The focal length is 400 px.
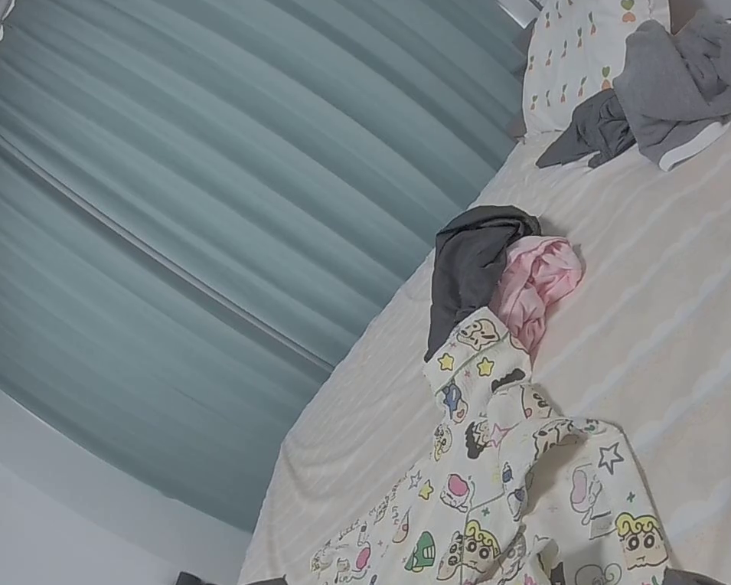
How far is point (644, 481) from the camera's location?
0.21 meters

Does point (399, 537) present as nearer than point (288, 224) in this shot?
Yes

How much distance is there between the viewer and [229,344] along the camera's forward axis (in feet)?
6.46

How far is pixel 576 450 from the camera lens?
28.2cm

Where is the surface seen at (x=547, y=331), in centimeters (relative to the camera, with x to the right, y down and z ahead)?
(21.9, 4.1, 44.6)

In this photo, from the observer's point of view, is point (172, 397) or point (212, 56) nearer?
point (212, 56)

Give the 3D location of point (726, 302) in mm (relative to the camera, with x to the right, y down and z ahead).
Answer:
(279, -7, 231)

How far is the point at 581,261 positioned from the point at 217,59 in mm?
1662

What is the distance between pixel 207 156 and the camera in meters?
1.69

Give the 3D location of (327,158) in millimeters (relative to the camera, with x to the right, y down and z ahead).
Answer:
(-164, -538, 1640)

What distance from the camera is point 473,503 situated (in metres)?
0.35

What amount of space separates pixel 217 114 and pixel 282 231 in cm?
56.1

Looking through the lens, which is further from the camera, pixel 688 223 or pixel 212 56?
pixel 212 56

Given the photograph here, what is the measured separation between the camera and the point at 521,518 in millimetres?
278

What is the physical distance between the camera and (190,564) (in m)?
2.20

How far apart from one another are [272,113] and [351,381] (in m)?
1.11

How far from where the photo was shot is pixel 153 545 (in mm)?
2171

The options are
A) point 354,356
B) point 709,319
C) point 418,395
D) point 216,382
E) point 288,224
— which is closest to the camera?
point 709,319

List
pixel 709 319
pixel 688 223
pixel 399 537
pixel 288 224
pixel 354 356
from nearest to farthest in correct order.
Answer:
pixel 709 319
pixel 688 223
pixel 399 537
pixel 354 356
pixel 288 224

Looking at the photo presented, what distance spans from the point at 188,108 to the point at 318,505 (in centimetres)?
161.3

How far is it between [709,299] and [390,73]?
1.54m

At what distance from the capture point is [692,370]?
0.746ft

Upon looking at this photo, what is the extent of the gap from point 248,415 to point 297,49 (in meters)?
1.73
